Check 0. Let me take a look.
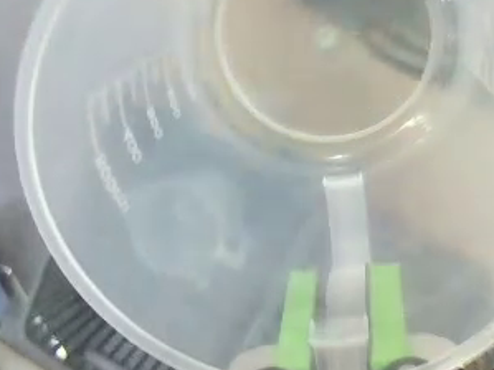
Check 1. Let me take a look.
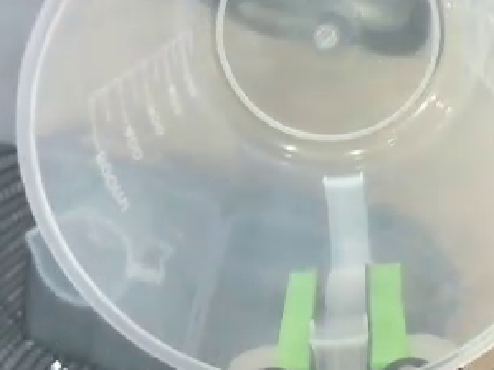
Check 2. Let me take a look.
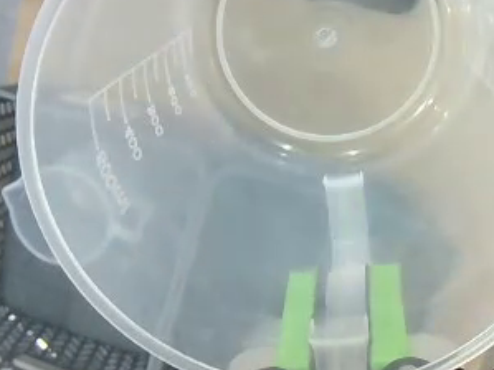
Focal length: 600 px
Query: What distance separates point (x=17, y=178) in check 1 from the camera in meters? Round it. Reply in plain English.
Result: Point (x=17, y=178) in check 1 sits 0.6 meters from the camera.
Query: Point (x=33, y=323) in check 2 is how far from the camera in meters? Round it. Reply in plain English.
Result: Point (x=33, y=323) in check 2 appears at a camera distance of 0.7 meters.
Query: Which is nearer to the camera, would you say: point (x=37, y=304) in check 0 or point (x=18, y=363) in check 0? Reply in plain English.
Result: Of point (x=37, y=304) in check 0 and point (x=18, y=363) in check 0, the camera is closer to point (x=37, y=304) in check 0.
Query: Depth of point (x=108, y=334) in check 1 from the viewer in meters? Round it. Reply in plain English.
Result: Looking through the camera, point (x=108, y=334) in check 1 is about 0.7 meters away.
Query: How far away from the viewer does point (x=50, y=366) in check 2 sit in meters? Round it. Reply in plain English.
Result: Measured from the camera, point (x=50, y=366) in check 2 is 0.6 meters away.
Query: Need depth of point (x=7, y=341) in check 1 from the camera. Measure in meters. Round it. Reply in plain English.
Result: Point (x=7, y=341) in check 1 lies at roughly 0.6 meters from the camera.
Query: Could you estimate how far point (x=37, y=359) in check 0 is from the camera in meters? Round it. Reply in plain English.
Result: Point (x=37, y=359) in check 0 has a depth from the camera of 1.9 meters.
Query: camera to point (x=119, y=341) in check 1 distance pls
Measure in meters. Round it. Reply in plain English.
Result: Seen from the camera, point (x=119, y=341) in check 1 lies at a depth of 0.7 meters.
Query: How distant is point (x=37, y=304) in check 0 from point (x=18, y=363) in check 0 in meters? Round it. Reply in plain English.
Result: The distance separating point (x=18, y=363) in check 0 and point (x=37, y=304) in check 0 is roughly 1.5 meters.
